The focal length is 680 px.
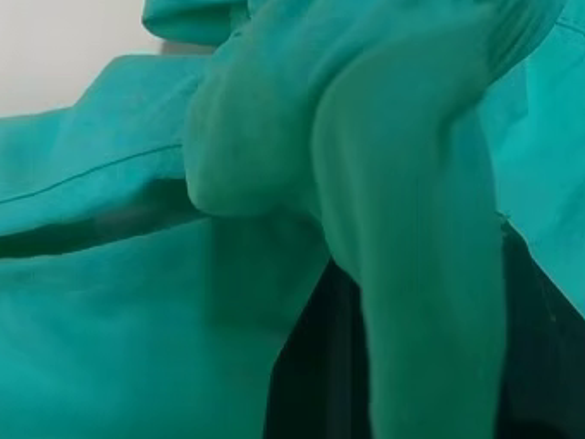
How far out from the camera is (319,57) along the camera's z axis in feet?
0.21

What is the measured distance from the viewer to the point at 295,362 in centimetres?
7.2

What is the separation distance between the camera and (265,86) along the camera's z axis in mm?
66

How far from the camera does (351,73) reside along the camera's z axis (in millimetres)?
61

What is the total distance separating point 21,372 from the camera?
0.368 ft

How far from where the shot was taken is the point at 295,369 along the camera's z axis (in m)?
0.07

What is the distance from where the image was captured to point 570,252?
0.11 meters
